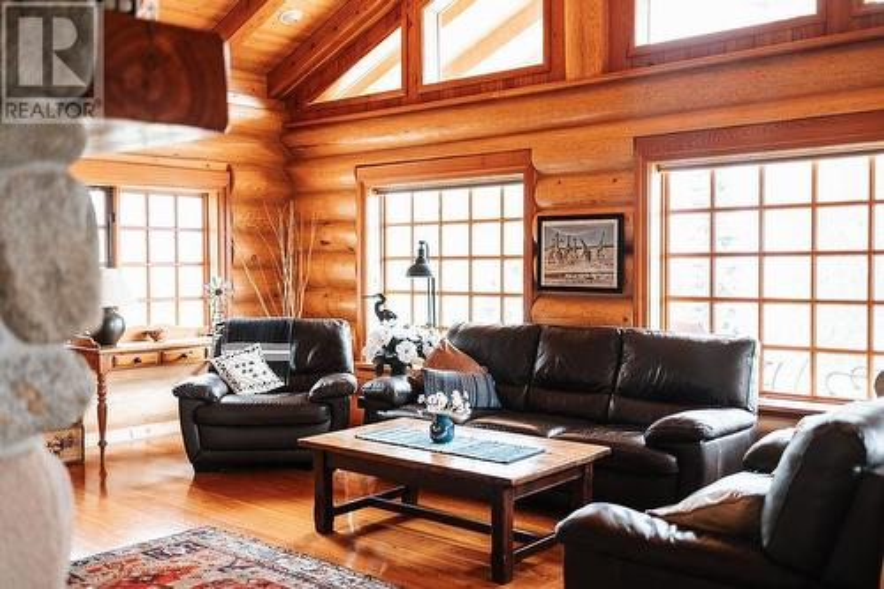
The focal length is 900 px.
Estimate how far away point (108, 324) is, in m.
6.320
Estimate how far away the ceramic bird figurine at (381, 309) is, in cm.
624.6
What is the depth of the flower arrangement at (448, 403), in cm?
460.2
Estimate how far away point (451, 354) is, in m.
5.902
